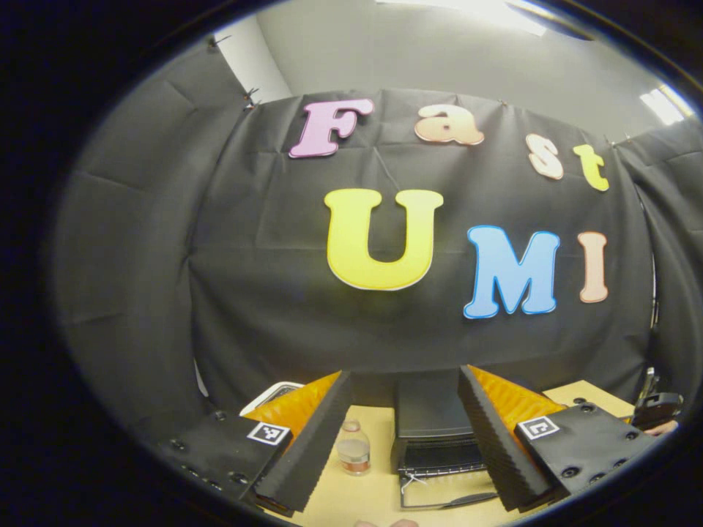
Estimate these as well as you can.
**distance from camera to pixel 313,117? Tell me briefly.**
77 centimeters, roughly.

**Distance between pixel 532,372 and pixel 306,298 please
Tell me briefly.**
Approximately 82 centimeters.

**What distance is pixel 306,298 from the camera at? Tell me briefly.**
67 centimeters from the camera.

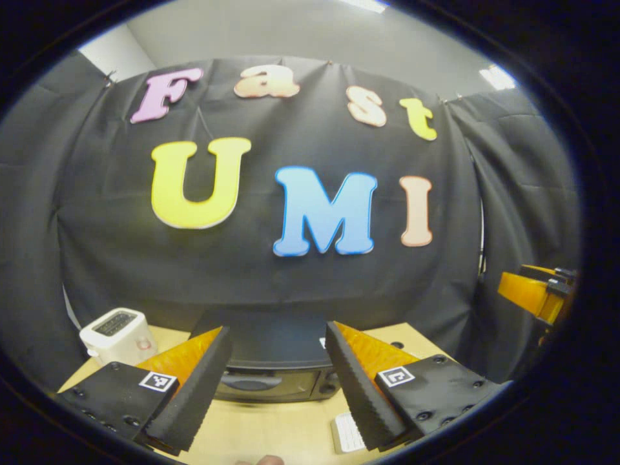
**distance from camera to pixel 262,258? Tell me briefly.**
54 centimeters, roughly.

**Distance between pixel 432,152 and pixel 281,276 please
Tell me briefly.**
Approximately 68 centimeters.

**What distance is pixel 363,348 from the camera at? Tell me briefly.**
10 centimeters from the camera.

